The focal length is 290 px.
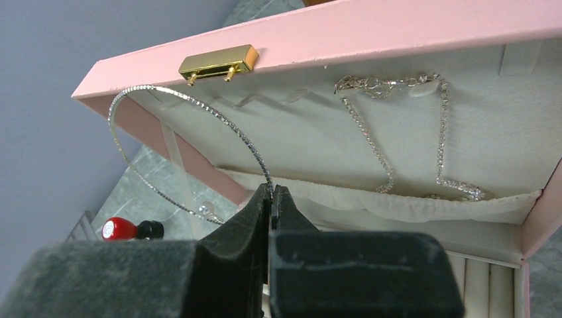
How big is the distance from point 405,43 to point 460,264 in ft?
0.607

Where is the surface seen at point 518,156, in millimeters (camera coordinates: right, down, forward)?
(100, -1, 122)

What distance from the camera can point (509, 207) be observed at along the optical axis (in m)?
0.149

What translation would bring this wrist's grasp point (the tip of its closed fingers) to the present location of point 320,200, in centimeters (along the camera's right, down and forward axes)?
(3.1, 1.3, 6.3)

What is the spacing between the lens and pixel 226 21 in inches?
21.30

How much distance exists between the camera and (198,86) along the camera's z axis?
0.146 meters

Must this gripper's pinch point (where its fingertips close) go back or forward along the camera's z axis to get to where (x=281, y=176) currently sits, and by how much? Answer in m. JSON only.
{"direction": "forward", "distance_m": 0.079}

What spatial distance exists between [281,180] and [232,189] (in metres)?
0.073

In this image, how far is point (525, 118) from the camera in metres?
0.103

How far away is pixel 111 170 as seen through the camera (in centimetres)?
53.8

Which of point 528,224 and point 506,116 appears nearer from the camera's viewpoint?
point 506,116

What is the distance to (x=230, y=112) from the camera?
16.5 centimetres

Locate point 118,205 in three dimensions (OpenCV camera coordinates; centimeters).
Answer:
(-30.7, 8.7, 52.2)

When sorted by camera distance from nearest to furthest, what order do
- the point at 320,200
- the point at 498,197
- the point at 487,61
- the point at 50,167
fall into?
the point at 487,61 < the point at 498,197 < the point at 320,200 < the point at 50,167

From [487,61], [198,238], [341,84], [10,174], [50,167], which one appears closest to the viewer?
[487,61]

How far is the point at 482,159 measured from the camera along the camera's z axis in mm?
132

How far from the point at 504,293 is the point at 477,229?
42 millimetres

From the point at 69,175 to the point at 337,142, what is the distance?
52.6cm

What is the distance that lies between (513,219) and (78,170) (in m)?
0.599

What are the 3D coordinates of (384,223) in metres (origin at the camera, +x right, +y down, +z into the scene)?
(0.074, 0.050, 0.216)

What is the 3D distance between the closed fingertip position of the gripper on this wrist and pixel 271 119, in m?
0.041

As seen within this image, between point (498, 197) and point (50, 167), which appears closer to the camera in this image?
point (498, 197)

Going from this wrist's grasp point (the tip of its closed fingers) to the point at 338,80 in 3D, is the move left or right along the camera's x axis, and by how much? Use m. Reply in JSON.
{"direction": "right", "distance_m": 0.026}

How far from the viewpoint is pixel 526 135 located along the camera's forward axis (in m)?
0.111

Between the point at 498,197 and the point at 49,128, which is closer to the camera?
the point at 498,197

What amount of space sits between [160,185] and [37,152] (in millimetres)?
189

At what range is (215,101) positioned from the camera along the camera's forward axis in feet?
0.517
